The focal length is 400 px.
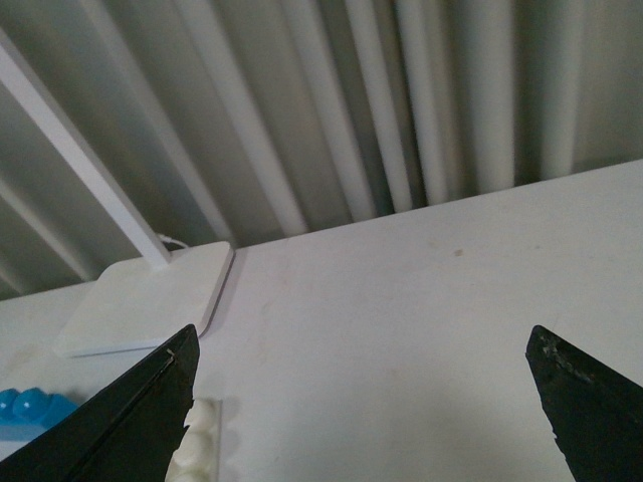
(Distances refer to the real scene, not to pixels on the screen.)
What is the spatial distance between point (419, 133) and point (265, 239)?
11.13 inches

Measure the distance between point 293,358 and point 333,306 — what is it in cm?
7.4

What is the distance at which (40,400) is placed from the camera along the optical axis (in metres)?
0.379

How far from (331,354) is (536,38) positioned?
0.386m

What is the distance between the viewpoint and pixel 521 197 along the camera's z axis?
1.615ft

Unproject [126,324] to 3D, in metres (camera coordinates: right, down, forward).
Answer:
(-0.242, 0.098, 0.492)

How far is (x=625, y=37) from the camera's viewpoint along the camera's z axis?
16.09 inches

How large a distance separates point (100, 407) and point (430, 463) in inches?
10.76

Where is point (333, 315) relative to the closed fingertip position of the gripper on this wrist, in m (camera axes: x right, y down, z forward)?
(0.004, 0.052, 0.328)

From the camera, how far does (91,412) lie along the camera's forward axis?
2.71 inches

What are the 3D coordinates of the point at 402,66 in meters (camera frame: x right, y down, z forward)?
(0.088, -0.196, 0.436)

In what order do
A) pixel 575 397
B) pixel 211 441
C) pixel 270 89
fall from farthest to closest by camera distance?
1. pixel 270 89
2. pixel 211 441
3. pixel 575 397

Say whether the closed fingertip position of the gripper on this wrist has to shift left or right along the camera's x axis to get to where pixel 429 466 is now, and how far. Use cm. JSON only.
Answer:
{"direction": "right", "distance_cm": 6.9}

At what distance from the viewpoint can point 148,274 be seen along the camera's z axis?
571mm

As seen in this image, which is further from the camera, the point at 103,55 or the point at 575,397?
the point at 103,55

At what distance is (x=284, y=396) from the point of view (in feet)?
1.203

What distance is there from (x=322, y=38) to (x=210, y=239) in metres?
0.346

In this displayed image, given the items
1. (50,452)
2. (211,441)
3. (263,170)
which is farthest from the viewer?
(263,170)

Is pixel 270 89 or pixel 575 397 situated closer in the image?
pixel 575 397

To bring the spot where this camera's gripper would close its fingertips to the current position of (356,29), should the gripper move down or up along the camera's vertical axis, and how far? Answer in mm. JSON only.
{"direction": "up", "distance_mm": 238}

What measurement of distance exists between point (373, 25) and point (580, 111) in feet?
0.824

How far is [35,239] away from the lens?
2.095 ft

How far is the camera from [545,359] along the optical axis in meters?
0.091

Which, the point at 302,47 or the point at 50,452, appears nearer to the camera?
the point at 50,452

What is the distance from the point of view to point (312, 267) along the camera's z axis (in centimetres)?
50.9

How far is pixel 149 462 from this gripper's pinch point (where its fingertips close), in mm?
51

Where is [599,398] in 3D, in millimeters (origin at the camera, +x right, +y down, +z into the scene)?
(53, 29, 76)
